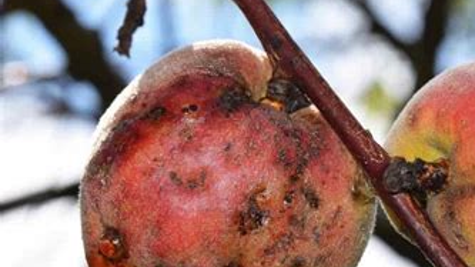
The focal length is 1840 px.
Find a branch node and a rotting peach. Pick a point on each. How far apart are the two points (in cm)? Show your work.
Branch node: pixel (415, 176), depth ≈ 36.8 cm
Rotting peach: pixel (220, 202), depth ≈ 36.8 cm
Offset across the image ≈ 4.0 cm
Depth offset = 36.8 − 36.8 = 0.0 cm
Distance = √(offset across the image² + depth offset²) = √(4.0² + 0.0²) = 4.0 cm
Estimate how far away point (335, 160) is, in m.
0.384
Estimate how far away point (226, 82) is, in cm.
38.3
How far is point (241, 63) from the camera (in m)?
0.393
